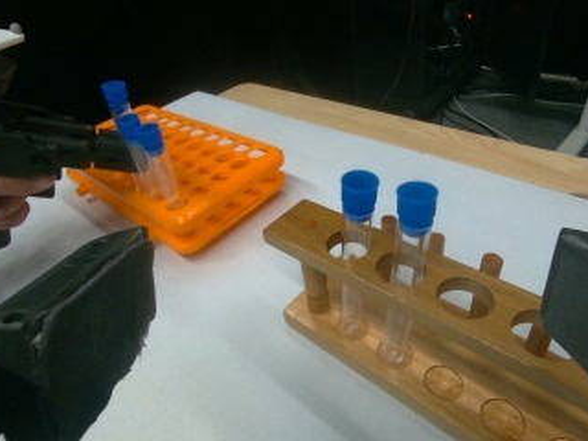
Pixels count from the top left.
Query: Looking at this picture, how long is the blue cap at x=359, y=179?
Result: The length of the blue cap at x=359, y=179 is about 2.2 centimeters.
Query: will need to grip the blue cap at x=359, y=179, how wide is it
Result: Side to side, the width of the blue cap at x=359, y=179 is about 1.4 centimeters.
